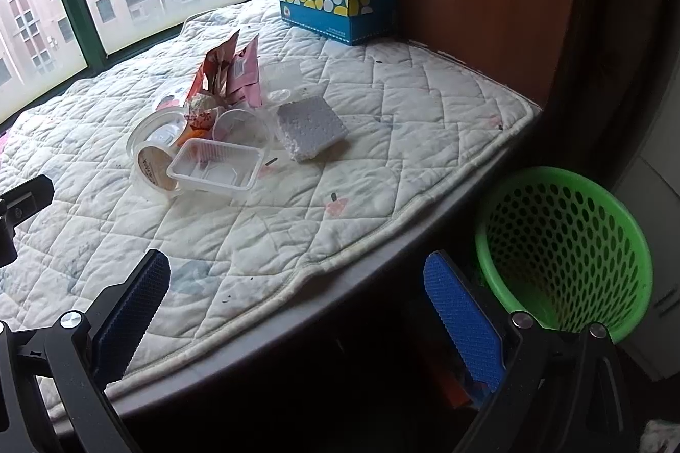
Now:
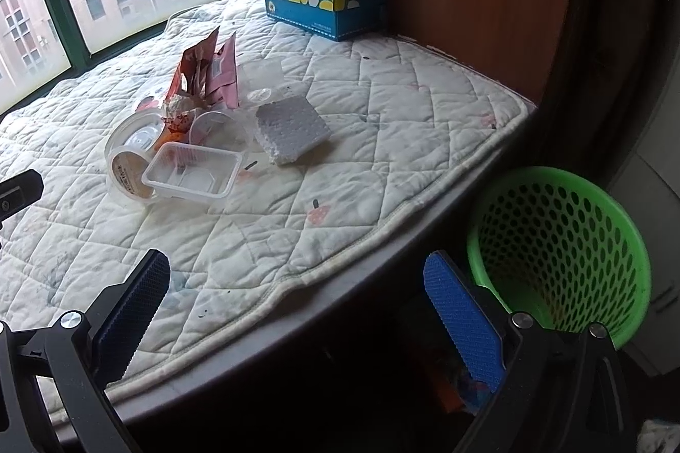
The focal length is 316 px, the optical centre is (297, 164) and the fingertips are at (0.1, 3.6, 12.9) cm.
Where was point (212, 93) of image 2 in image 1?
[233, 92]
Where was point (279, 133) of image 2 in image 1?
[299, 131]
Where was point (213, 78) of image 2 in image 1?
[235, 79]
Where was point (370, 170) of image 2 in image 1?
[385, 166]
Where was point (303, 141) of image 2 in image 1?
[322, 139]
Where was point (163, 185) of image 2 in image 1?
[188, 178]
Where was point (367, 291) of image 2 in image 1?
[382, 279]
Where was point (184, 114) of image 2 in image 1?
[206, 112]
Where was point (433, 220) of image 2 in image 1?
[444, 213]
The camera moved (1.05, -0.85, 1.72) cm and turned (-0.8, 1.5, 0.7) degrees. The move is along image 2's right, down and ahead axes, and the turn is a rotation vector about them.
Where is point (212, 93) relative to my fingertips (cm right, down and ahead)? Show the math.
In image 1: (233, 92)
Lens distortion: too large to triangulate
Depth by eye ≈ 33.6 cm
Right of the camera ≈ -9.5 cm
Down from the camera ≈ -7.9 cm
From the fingertips = (right, down, depth) - fingertips = (-9.5, -7.9, 33.6) - (0.1, 3.6, 12.9) = (-9.6, -11.5, 20.7) cm
Would closing now pinch that exact spot? no
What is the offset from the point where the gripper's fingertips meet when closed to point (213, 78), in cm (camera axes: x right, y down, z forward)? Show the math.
In image 1: (235, 79)
Lens distortion: too large to triangulate
Depth by eye ≈ 32.1 cm
Right of the camera ≈ -9.0 cm
Down from the camera ≈ -9.2 cm
From the fingertips = (right, down, depth) - fingertips = (-9.0, -9.2, 32.1) - (0.1, 3.6, 12.9) = (-9.1, -12.8, 19.2) cm
Would closing now pinch that exact spot? no
